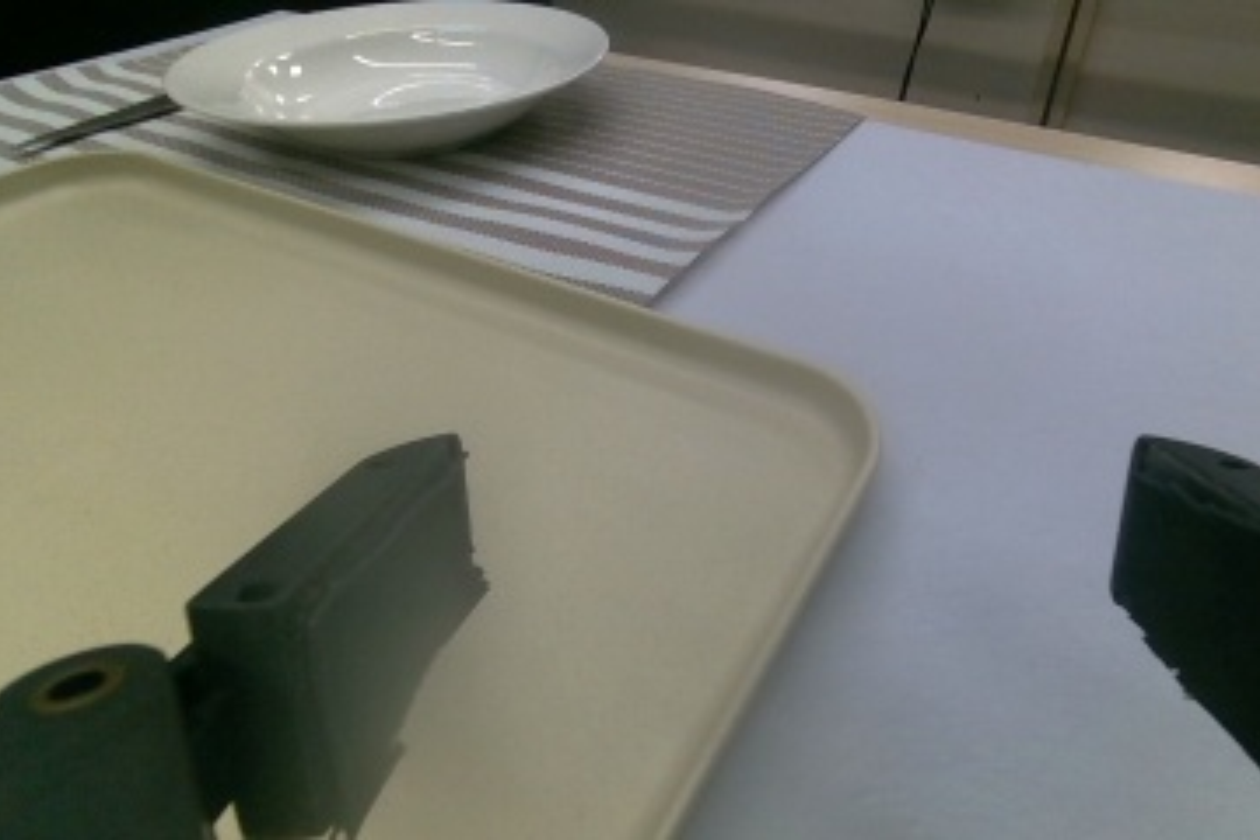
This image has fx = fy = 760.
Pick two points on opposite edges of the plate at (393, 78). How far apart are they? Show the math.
Real span: about 18.5 cm
Edges: (166, 80), (575, 80)
Span in the image = 575 - 166 = 409 px
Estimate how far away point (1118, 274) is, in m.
0.278
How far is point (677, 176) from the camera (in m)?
0.336
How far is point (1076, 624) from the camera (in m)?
0.169
